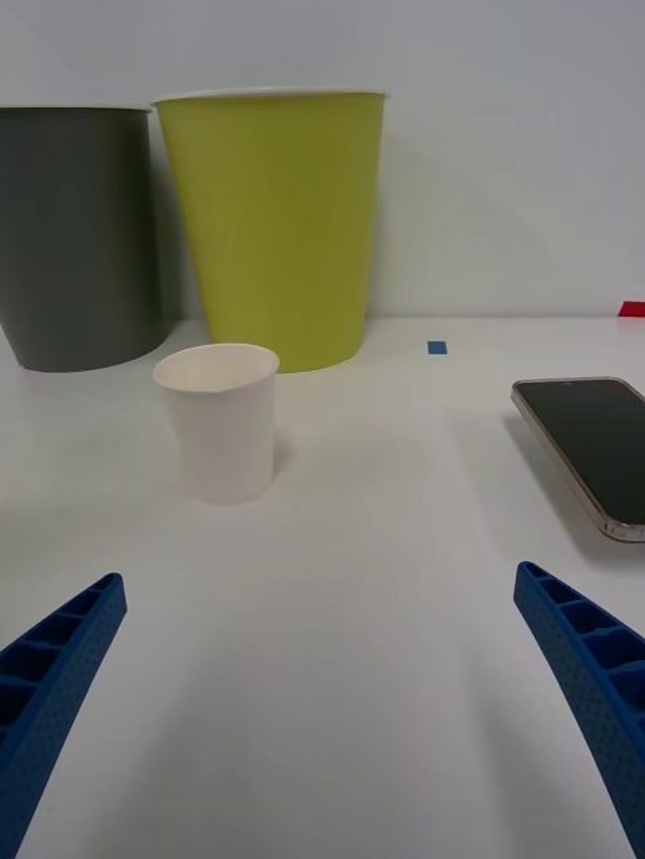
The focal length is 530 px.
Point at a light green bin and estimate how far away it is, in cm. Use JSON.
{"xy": [276, 222], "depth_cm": 43.0}
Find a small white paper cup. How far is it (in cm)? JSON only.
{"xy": [219, 419], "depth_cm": 28.6}
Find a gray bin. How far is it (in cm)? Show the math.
Position in the image: (74, 235)
Edges: (90, 108), (90, 369)
Apparent span = 369 - 108 = 261 px
Actual span ≈ 23.0 cm
Depth = focal length × actual span / apparent span = 530 × 23.0 / 261 = 46.7 cm
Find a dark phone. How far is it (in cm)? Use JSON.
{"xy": [591, 450], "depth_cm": 29.5}
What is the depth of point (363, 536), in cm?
29.6
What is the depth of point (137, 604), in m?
0.256
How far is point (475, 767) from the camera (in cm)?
18.5
